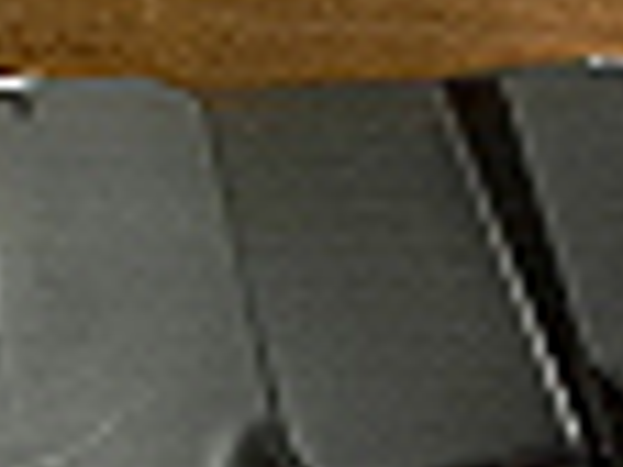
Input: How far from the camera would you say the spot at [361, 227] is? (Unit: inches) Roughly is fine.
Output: Roughly 23 in.
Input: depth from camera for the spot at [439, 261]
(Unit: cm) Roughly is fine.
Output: 58 cm or so.
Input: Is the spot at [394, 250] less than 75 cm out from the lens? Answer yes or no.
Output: Yes.
